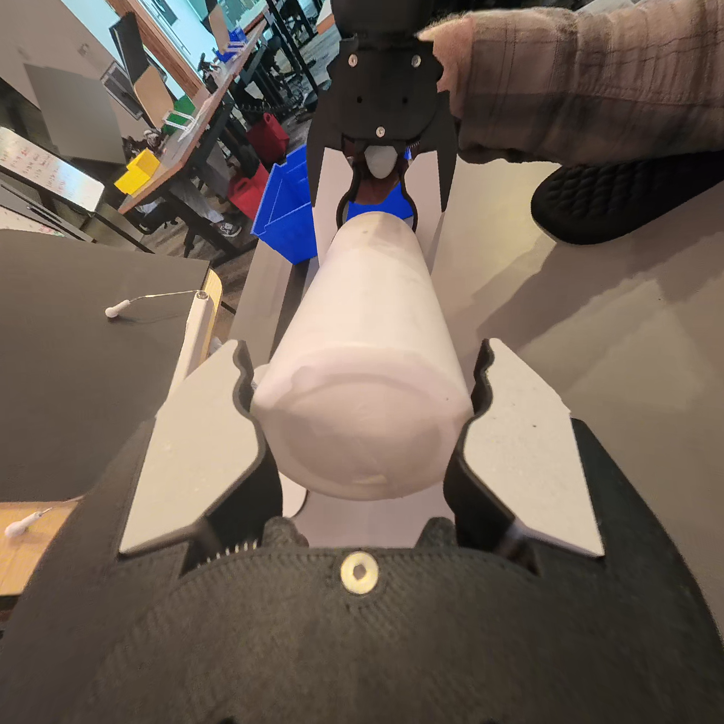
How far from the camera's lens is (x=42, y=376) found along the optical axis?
10.72 inches

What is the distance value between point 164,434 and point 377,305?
0.071 meters

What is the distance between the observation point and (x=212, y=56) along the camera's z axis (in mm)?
3923

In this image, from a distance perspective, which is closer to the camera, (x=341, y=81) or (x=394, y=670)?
(x=394, y=670)

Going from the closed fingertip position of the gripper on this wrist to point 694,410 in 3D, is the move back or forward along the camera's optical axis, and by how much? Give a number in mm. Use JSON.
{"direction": "forward", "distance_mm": 89}

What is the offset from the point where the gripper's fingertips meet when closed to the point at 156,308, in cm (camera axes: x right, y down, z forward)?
(-22.8, -4.9, 19.4)

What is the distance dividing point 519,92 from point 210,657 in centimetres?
36.0

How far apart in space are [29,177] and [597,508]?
1809 millimetres

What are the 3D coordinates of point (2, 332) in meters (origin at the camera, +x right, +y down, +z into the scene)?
(-0.338, -0.028, 0.286)

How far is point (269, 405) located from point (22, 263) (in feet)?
1.410

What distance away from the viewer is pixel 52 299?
0.313m

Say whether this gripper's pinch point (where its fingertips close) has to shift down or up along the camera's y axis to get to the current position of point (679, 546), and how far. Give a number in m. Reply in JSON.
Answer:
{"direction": "down", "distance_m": 0.136}

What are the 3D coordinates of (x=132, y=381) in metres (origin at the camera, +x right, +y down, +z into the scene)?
(-0.218, 0.018, 0.288)

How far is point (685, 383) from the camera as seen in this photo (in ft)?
0.792

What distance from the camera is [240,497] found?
6.5 cm

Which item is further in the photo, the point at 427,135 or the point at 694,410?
the point at 694,410

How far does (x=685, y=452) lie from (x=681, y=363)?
73 mm

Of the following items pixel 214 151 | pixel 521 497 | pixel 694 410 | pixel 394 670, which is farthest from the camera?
pixel 214 151

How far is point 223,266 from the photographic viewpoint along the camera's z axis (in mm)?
2642

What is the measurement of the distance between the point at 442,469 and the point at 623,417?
0.242 m

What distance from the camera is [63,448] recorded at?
0.248 m

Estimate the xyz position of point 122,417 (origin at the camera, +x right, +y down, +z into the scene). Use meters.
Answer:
(-0.212, 0.049, 0.269)

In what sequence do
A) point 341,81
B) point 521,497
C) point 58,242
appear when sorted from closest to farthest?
point 521,497 < point 341,81 < point 58,242

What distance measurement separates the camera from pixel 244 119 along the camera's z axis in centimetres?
306.4

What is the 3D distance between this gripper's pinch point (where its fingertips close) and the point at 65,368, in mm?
308

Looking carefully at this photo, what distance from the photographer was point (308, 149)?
22.0 cm

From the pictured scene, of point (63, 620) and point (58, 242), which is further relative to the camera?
point (58, 242)
